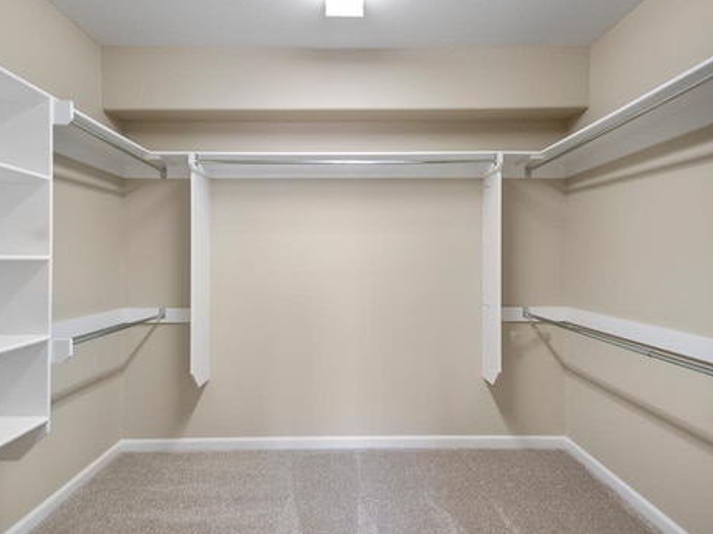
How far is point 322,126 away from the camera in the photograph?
269cm

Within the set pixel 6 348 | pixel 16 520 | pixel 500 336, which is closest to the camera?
pixel 6 348

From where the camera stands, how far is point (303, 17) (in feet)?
7.07

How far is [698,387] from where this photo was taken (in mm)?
1819

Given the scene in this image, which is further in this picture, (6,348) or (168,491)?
(168,491)

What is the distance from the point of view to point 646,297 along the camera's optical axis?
208 cm

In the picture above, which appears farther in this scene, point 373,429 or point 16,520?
point 373,429

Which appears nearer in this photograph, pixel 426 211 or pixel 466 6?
pixel 466 6

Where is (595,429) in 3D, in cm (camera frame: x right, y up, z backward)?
(139, -94, -254)

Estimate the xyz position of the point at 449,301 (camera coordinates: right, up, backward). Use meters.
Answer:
(0.61, -0.23, -2.80)

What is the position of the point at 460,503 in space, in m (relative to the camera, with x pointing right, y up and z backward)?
(0.52, -1.19, -2.17)

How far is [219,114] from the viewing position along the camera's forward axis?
2.54m

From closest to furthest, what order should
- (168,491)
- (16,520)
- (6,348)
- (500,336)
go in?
(6,348) < (16,520) < (168,491) < (500,336)

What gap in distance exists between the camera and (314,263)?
9.03 ft

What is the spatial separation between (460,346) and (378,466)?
0.90 m

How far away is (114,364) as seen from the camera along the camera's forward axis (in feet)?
8.58

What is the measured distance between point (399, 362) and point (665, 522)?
147cm

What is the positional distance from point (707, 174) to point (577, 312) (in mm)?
1144

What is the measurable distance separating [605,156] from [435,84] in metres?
1.03

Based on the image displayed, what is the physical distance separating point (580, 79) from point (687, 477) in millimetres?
2136

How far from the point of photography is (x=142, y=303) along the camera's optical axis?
2713 millimetres

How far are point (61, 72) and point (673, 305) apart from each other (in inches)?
125

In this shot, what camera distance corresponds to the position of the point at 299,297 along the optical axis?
2754mm
